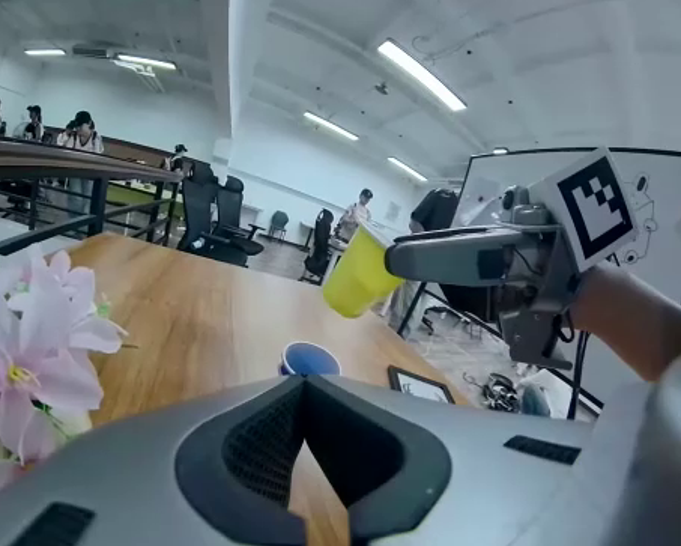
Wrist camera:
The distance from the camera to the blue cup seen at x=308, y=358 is 28.1 centimeters.
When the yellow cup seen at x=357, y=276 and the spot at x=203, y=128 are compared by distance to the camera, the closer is the yellow cup seen at x=357, y=276.
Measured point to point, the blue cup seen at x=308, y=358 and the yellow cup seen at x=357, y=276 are 14.8 centimeters apart.
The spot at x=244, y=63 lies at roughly 214.4 centimeters from the camera.
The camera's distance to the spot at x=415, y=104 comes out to 338.3 centimeters.
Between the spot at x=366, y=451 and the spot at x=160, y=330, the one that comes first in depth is the spot at x=366, y=451.
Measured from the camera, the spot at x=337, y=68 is 292.1 centimeters away.
